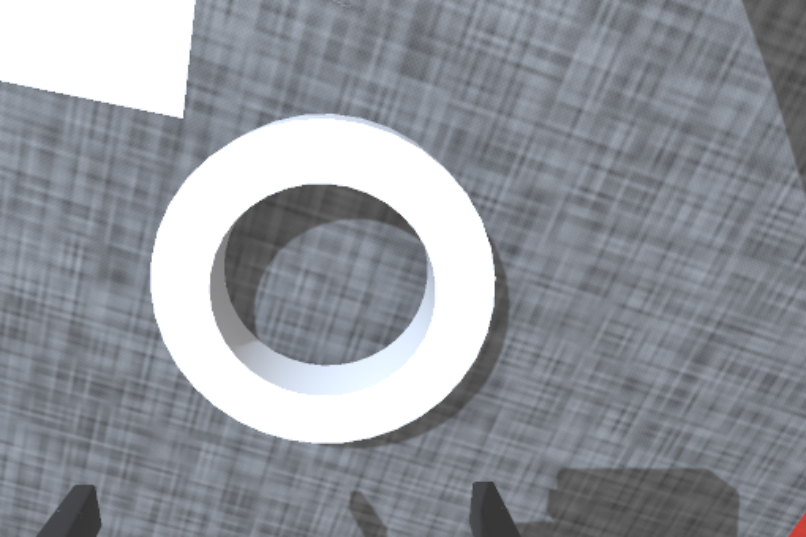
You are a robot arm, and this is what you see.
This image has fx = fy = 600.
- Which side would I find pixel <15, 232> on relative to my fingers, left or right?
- left
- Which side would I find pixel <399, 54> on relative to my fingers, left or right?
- right
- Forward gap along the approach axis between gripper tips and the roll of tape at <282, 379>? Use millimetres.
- 96 millimetres
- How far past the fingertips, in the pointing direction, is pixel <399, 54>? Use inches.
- 4.5 inches
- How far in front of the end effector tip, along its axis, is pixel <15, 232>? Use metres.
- 0.119 metres
